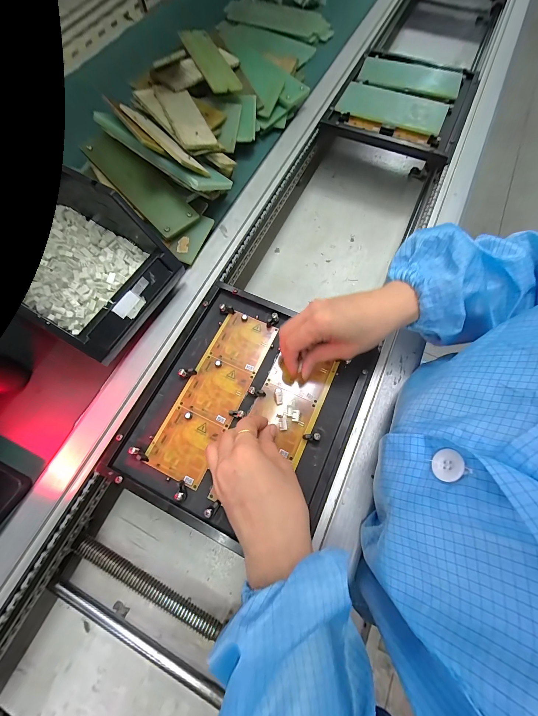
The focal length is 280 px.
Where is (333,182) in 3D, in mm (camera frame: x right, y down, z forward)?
(139, -380, 601)

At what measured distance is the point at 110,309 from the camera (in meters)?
0.308

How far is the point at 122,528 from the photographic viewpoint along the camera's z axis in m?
0.380

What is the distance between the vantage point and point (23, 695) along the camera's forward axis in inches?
12.54

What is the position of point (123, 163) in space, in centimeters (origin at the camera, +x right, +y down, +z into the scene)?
(-19.4, -26.1, 37.2)

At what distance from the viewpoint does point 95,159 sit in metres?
0.383

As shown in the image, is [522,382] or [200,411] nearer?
[522,382]

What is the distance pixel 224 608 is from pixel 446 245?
485mm

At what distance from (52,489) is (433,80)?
92.5cm

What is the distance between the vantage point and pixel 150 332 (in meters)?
0.359

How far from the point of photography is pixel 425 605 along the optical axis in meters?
0.165

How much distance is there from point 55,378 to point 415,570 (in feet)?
1.329

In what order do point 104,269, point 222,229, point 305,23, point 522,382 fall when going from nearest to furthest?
1. point 522,382
2. point 104,269
3. point 222,229
4. point 305,23

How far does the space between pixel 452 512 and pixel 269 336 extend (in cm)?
25.5

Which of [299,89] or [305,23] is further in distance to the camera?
[305,23]

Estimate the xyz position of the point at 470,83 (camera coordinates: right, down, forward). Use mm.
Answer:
(371, -507, 512)

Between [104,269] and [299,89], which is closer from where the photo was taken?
[104,269]

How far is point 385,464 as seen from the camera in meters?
0.217

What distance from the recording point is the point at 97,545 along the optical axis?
346 millimetres

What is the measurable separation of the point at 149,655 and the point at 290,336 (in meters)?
0.386

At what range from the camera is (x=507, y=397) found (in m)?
0.182

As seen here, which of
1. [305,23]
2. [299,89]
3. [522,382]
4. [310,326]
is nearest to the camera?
[522,382]

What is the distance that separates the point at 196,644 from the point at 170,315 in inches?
16.08
